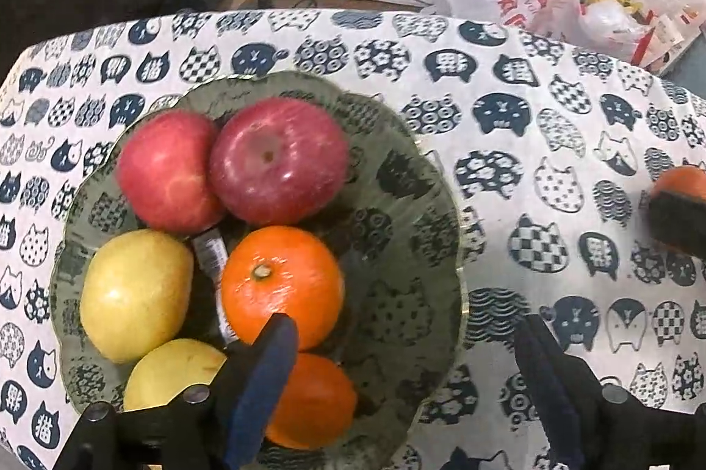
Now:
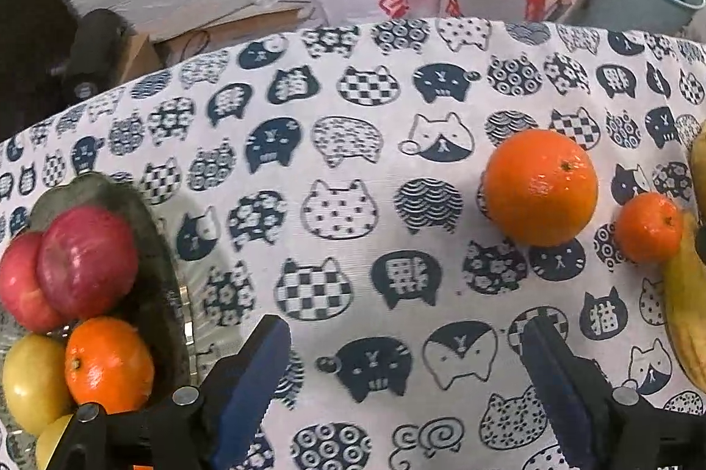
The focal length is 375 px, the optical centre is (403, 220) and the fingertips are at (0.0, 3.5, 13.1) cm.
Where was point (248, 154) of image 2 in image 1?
[476, 116]
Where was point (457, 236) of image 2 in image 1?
[628, 233]
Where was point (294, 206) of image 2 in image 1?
[528, 173]
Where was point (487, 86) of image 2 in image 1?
[645, 125]
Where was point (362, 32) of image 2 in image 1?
[565, 49]
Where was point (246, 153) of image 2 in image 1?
[474, 114]
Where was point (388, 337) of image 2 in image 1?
[587, 299]
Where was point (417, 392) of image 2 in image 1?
[598, 350]
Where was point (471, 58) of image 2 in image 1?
[637, 99]
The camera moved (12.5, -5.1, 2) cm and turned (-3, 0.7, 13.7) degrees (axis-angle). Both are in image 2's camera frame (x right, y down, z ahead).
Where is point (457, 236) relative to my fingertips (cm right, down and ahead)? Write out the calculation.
In image 1: (628, 233)
Lens distortion: too large to triangulate
Depth by eye ≈ 22.0 cm
Right of the camera = (x - centre x) * depth / focal length = (457 - 403) * 22.0 / 375 = 3.2 cm
Down from the camera = (y - centre y) * depth / focal length = (236 - 220) * 22.0 / 375 = 0.9 cm
Offset = (right, down, depth) - fingertips = (3.2, 0.9, 22.0) - (0.0, 3.5, 13.1) = (3.2, -2.6, 8.9) cm
Would closing now pinch that exact spot? no
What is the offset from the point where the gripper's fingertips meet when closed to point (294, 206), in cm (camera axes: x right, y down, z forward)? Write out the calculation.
In image 1: (528, 173)
Lens distortion: small
Without the rotation = (528, 173) rotated by (3, -0.7, -13.7) degrees = (507, 125)
Parallax in x = 507 - 294 = 213 px
Pixels from centre = 507 - 403 = 104 px
Depth = (focal length * move right - pixels from centre * move ahead) / parallax = (375 * 12.5 - 104 * 2) / 213 = (4687.5 - 208) / 213 = 4479.5 / 213 = 21.0 cm
Right of the camera ≈ -6.3 cm
Down from the camera ≈ -0.8 cm
Offset = (right, down, depth) - fingertips = (-6.3, -0.8, 21.0) - (0.0, 3.5, 13.1) = (-6.3, -4.3, 7.9) cm
Would closing now pinch that exact spot? no
